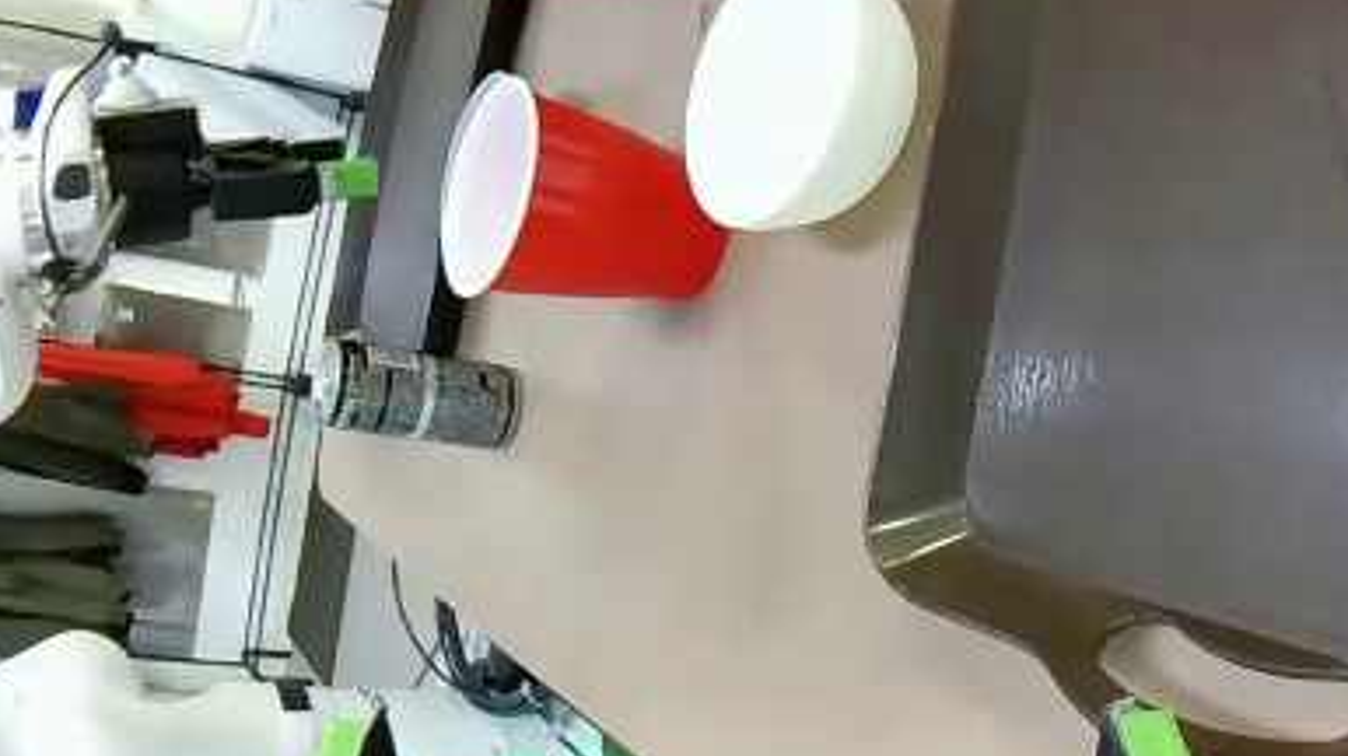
Length of the can at (383, 393) (longest side)? (Unit: millimeters) Just the number.

120

width check, the can at (383, 393) vs 20 mm: is it wider
Return a boolean.

true

What is the Euclidean distance between the red cup at (561, 208) and the white bowl at (803, 85)? (Unit: millimeters) Just the number.

119

